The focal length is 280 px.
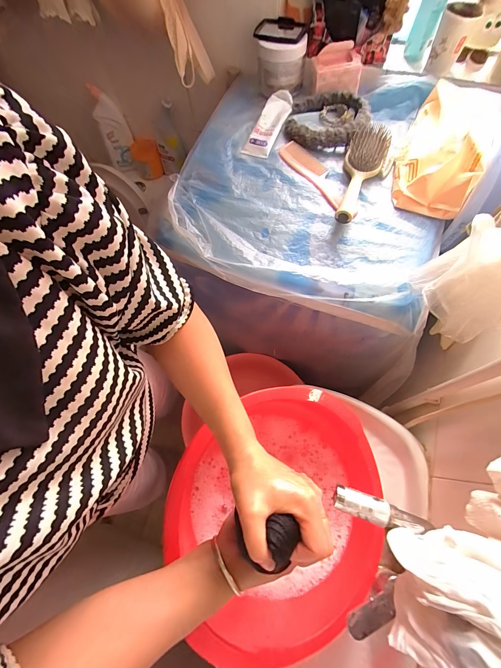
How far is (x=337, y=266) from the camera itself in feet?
1.649

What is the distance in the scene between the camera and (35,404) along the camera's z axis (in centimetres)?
18.6

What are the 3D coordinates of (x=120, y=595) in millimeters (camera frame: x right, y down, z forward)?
(-129, 259, 282)

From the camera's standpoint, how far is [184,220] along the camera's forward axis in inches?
21.64

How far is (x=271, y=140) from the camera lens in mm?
587

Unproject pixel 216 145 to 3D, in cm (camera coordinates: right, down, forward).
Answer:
(-7.1, -39.1, 59.0)

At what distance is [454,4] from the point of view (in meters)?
0.530

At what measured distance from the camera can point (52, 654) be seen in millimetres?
239

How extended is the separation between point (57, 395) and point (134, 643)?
0.807 ft

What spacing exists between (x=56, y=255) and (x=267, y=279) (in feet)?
1.224

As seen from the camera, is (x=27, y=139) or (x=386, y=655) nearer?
(x=27, y=139)

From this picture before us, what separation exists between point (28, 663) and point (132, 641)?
8.0 centimetres

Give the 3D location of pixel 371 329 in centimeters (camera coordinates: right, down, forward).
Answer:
(22.4, -0.8, 52.5)

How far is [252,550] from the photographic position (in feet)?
0.780

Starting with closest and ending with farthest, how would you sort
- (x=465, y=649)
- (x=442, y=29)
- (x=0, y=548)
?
(x=0, y=548) → (x=465, y=649) → (x=442, y=29)

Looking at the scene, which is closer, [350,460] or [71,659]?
[71,659]

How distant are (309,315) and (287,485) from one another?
1.097 feet

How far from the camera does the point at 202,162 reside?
57.8cm

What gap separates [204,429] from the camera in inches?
16.83

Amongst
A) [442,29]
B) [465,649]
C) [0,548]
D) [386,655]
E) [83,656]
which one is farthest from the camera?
[442,29]

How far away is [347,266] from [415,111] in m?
0.372

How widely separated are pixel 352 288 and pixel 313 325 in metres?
0.117
